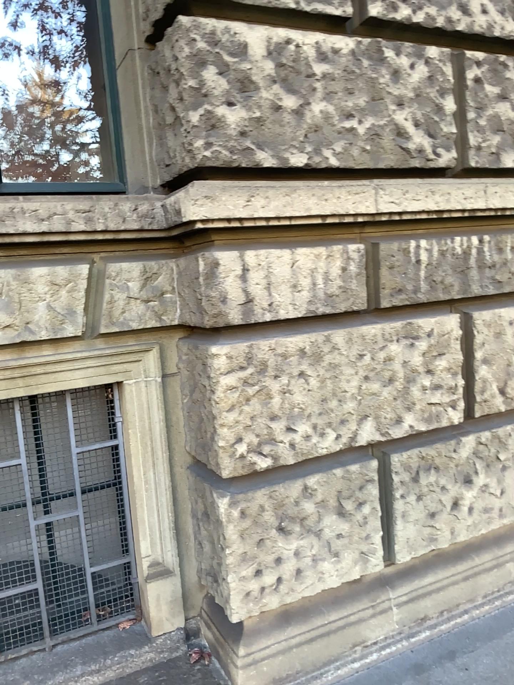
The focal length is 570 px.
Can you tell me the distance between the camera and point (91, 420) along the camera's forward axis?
221cm

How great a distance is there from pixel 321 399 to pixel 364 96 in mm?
1094

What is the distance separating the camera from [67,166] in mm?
2264

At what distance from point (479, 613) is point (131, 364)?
178 cm

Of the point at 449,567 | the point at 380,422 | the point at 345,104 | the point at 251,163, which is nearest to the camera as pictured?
the point at 251,163

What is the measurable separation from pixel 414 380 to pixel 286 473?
63 centimetres

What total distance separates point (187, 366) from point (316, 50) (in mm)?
1179

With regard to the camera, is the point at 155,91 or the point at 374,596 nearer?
the point at 155,91

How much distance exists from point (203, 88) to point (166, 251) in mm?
556

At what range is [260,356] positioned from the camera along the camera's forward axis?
1918 mm

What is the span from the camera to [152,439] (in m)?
2.16

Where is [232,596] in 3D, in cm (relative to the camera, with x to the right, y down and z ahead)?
(-8, 91, 196)

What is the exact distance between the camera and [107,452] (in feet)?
7.39

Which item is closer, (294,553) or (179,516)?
(294,553)

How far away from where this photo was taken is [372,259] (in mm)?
2100

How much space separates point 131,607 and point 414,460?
1.29 meters

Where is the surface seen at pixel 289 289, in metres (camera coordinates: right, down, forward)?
(0.11, -0.16, 1.96)

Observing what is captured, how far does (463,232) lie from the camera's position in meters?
2.31

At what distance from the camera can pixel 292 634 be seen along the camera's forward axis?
6.77 feet

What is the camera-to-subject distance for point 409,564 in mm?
2314

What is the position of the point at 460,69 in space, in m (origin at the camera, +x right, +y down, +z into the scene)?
(0.80, -1.04, 2.22)

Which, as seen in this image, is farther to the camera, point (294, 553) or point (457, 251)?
point (457, 251)

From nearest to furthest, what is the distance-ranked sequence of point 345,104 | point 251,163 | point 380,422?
point 251,163, point 345,104, point 380,422
